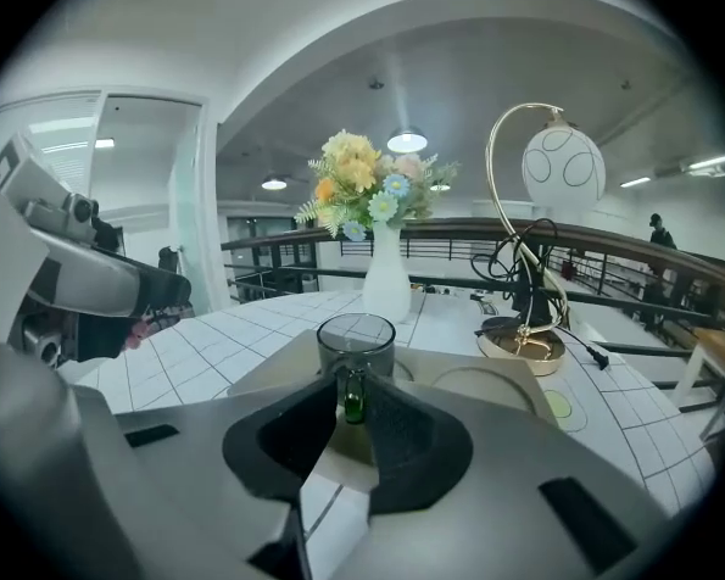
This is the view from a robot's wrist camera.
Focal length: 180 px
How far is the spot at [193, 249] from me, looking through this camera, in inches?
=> 49.1in
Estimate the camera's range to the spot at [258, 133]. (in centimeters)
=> 223.7cm
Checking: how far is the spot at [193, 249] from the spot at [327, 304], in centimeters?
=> 165.4cm
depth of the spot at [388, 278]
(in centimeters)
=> 33.9cm
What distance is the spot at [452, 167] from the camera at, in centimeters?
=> 26.1cm
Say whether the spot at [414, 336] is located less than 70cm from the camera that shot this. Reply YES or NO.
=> YES
